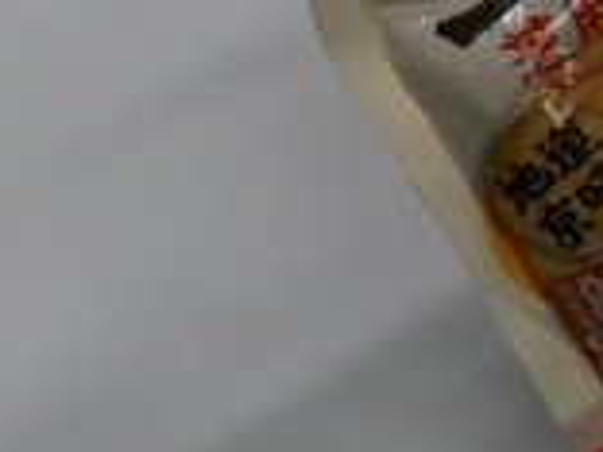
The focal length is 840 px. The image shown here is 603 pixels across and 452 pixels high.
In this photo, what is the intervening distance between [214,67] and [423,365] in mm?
129

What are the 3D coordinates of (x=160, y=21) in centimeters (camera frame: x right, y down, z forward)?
(-4.9, -7.1, 29.1)

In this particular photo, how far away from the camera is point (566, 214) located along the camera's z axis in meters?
0.133

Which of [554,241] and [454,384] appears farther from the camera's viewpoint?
[454,384]

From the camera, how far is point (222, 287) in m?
0.208

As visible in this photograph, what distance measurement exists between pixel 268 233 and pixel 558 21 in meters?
0.107

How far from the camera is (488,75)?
0.127 metres

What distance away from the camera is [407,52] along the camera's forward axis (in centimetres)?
12.7

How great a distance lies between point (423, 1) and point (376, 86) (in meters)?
0.014

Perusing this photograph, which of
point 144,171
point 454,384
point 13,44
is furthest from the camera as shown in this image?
point 13,44

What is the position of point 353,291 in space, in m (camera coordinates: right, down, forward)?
(0.012, 0.016, 0.200)

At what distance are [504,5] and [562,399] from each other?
66 mm

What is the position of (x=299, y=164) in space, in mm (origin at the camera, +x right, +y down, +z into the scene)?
(-1, -17, 232)

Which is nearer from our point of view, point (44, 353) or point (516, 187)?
point (516, 187)

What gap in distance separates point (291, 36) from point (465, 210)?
0.151 m

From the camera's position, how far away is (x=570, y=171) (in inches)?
5.12

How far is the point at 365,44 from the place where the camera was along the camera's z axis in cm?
12.7

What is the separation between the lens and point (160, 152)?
0.808ft

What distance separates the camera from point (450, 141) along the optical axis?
0.431 feet

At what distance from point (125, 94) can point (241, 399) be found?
0.401 feet

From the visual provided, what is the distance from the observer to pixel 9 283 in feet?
0.730

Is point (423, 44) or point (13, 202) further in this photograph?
point (13, 202)

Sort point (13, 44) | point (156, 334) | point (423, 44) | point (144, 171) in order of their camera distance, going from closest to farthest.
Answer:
point (423, 44)
point (156, 334)
point (144, 171)
point (13, 44)
